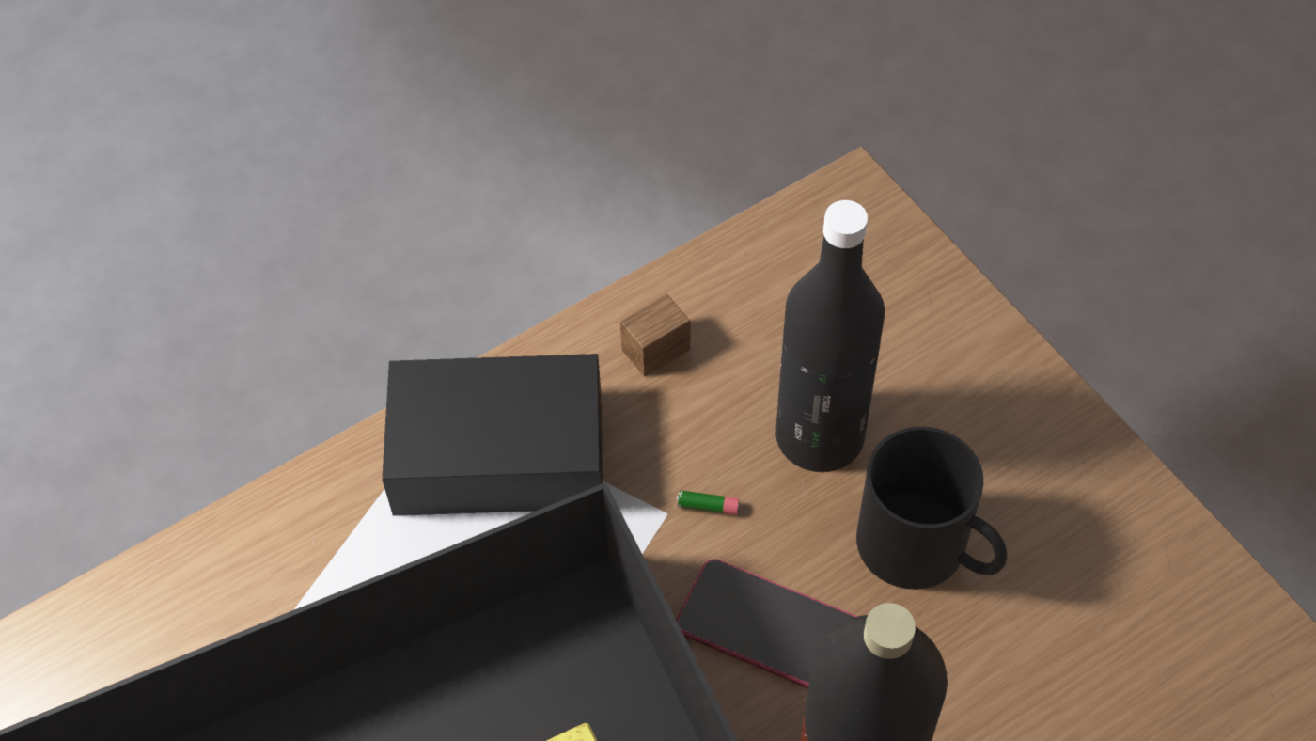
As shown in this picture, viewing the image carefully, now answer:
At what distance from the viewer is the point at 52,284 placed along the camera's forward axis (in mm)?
2431

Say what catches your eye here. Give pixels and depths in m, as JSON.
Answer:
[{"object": "block", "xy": [655, 335], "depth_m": 1.523}, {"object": "mug", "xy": [923, 494], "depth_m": 1.483}]

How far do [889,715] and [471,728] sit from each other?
39.4 centimetres

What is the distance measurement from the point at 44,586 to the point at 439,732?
3.260ft

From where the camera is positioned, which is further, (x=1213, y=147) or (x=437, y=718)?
(x=1213, y=147)

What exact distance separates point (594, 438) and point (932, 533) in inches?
11.15

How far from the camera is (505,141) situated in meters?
2.555

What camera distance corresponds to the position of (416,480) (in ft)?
4.708

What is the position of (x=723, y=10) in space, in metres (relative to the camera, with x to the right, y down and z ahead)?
(0.098, -0.540, 2.687)

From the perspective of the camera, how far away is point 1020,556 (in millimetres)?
1457

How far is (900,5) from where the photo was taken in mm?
2687

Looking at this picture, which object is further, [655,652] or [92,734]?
[655,652]

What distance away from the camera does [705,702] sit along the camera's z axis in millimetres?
1290

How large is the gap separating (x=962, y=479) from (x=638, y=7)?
1.442 meters

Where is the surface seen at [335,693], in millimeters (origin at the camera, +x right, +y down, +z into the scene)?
(-253, 253, 1398)

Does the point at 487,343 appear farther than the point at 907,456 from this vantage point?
Yes

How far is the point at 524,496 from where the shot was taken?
1.463 meters

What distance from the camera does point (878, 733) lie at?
1127 millimetres
